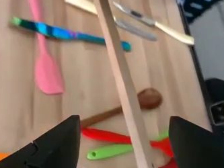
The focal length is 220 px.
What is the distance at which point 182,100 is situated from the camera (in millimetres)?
458

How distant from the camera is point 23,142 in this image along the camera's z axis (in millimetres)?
290

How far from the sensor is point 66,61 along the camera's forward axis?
368 millimetres

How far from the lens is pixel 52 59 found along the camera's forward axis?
1.156 feet

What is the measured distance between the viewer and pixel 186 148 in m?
0.089

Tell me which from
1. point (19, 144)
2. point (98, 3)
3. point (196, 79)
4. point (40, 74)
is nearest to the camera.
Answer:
point (98, 3)

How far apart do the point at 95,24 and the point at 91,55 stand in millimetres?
73

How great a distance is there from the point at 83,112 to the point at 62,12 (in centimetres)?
19.3

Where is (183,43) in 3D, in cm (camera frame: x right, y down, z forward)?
(17.4, -9.7, 53.3)

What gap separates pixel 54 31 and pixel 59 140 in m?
0.323

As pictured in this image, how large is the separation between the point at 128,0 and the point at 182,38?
0.159 meters

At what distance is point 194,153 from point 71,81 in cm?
29.4

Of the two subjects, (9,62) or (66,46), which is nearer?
(9,62)

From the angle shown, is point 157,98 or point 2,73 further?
point 157,98

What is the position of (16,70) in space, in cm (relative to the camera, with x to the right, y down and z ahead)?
(-14.4, -2.0, 32.3)

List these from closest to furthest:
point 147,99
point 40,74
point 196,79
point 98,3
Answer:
point 98,3, point 40,74, point 147,99, point 196,79

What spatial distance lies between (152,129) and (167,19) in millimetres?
289

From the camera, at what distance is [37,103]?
1.045 feet

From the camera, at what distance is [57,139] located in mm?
77

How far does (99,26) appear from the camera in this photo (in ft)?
1.416

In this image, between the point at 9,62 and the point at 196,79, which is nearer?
the point at 9,62

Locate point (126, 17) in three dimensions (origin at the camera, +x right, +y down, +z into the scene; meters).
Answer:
(0.030, -0.144, 0.477)

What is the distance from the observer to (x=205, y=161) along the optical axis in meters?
0.076
